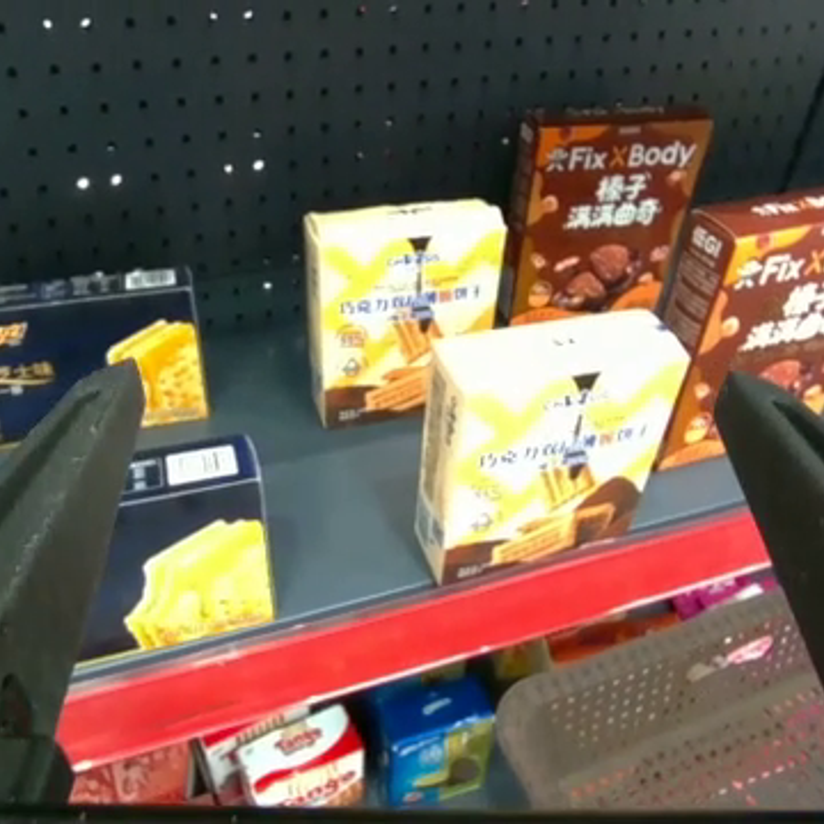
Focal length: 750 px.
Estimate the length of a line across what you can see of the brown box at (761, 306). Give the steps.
Real span ≈ 19.9 cm
Endpoints: (683, 463), (820, 188)
Span in pixels = √((820 - 683)² + (463 - 188)²) = 307 px
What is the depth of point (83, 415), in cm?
10.6
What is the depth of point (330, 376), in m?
0.536
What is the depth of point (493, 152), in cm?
61.5
